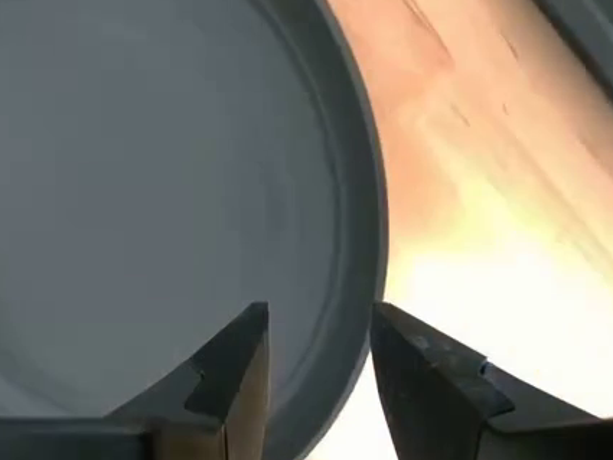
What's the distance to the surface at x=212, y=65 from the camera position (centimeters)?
About 17.0 centimeters.
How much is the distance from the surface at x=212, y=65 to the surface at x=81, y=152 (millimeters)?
I'd say 65 millimeters.
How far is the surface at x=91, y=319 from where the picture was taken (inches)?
Approximately 7.8 inches.
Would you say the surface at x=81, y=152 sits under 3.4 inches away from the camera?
No.
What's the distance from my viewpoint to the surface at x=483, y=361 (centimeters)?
7.7 centimeters or so.
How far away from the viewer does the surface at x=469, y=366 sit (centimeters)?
Its depth is about 7.5 centimeters.
